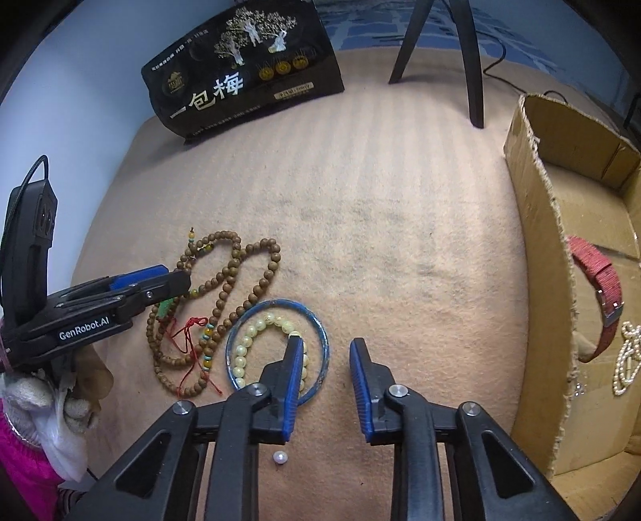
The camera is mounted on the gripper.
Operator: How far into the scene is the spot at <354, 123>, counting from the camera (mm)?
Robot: roughly 202 mm
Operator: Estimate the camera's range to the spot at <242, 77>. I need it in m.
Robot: roughly 0.201 m
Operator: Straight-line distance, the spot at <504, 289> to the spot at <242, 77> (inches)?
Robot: roughly 12.7 in
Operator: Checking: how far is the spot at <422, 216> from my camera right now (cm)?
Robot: roughly 15.1 cm
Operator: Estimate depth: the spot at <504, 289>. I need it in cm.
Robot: roughly 12.0 cm
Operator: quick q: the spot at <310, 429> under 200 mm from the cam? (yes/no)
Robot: yes
